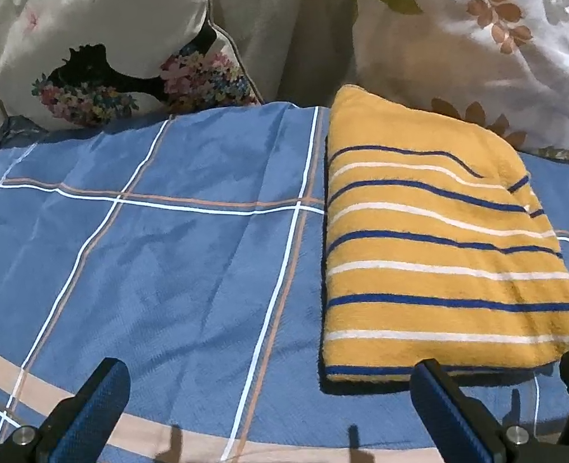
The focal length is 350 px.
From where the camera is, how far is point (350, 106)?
317 mm

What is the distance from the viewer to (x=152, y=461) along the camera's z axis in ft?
0.56

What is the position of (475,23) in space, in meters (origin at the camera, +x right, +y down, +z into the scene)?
(0.198, -0.219, 0.270)

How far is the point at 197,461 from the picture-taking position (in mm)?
172

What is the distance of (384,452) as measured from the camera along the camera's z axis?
175mm

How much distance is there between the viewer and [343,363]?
183 mm

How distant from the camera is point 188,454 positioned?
0.18 m

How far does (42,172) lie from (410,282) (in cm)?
42.6

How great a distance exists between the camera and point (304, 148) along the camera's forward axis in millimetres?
353

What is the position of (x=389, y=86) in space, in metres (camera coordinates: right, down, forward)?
(0.129, -0.180, 0.385)

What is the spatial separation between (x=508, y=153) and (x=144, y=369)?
35.4 cm

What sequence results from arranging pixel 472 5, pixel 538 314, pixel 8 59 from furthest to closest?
pixel 8 59 → pixel 472 5 → pixel 538 314

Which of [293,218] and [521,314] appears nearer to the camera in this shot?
[521,314]

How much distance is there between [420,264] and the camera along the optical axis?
201 millimetres

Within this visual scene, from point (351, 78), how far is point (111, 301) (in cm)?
38.5

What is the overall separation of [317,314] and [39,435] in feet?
0.66

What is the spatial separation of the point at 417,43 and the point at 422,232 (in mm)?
238

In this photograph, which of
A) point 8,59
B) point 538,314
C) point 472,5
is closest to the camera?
point 538,314

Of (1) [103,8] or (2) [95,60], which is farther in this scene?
(2) [95,60]

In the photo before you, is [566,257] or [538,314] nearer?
[538,314]

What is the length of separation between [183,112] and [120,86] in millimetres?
96

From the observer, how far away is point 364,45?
0.35 metres

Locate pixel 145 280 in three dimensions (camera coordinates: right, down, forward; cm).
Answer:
(-11.2, 3.9, 26.2)
